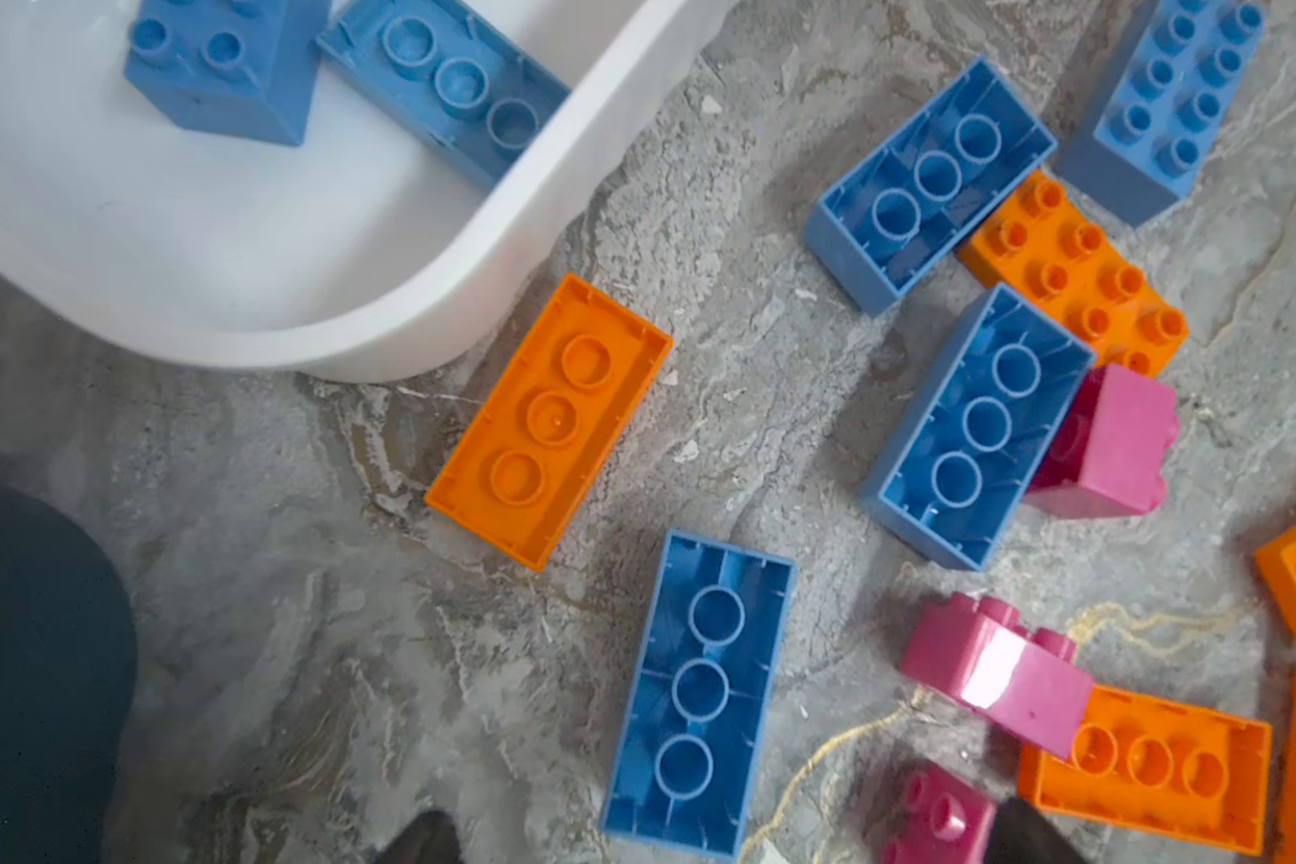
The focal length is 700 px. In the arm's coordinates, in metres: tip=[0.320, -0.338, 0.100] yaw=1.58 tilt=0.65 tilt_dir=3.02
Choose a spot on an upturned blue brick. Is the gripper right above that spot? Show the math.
Upturned blue brick: at (700, 698)
Spot straight below the gripper: (685, 737)
Gap right in the image: about 0.004 m
Gap up in the image: about 0.008 m
Image right, in the arm's axes = (cos(yaw), sin(yaw)) = (cos(1.58), sin(1.58)) = (-0.009, 1.000)
Image up, in the arm's axes = (-sin(yaw), cos(yaw)) = (-1.000, -0.009)
Move = gap right * image right + gap up * image up = 0.004 * (-0.009, 1.000) + 0.008 * (-1.000, -0.009) = (-0.008, 0.004) m
New position = tip + move = (0.320, -0.338) + (-0.008, 0.004) = (0.312, -0.334) m
Length of the move = sqrt((-0.008)^2 + 0.004^2) = 0.009 m
Lined up (within 0.02 m)? 0.009 < 0.02, so yes
